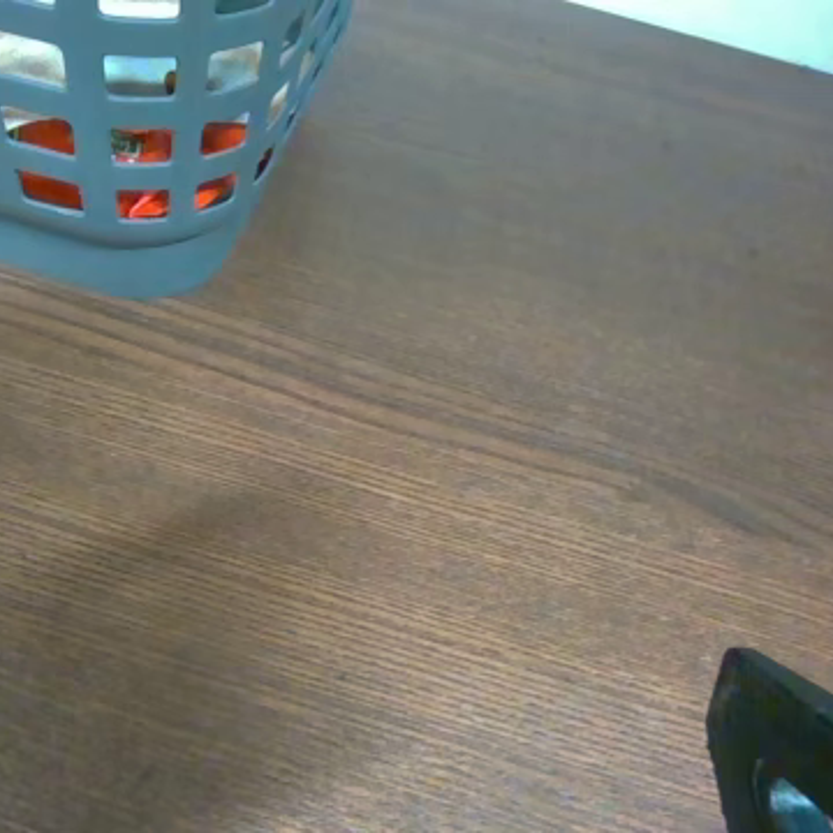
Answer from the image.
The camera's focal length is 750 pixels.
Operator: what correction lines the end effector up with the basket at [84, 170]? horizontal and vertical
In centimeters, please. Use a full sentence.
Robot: The move is 7.3 cm to the left and 4.5 cm up.
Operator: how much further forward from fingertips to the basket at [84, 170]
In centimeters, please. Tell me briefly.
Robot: 16.1 cm ahead.
